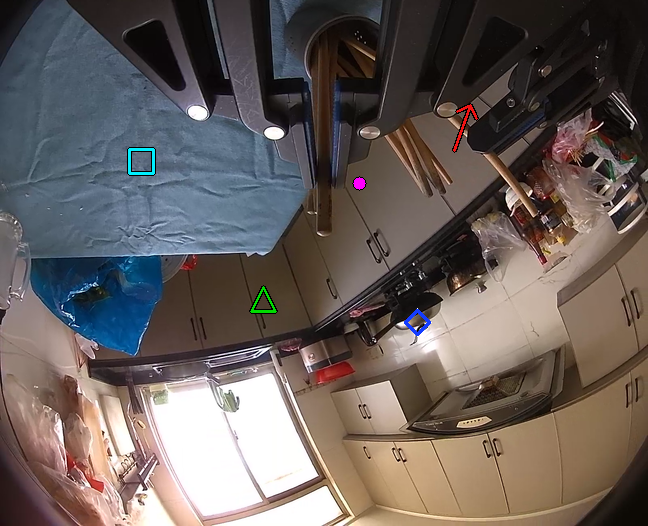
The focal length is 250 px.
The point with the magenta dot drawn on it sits 122.2 cm from the camera.
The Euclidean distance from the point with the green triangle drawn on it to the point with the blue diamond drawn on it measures 93.6 cm.
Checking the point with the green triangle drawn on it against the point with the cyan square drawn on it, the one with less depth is the point with the cyan square drawn on it.
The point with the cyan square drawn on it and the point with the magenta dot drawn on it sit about 106.8 cm from each other.
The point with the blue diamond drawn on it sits 119.6 cm from the camera.
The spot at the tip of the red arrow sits 71.6 cm from the camera.
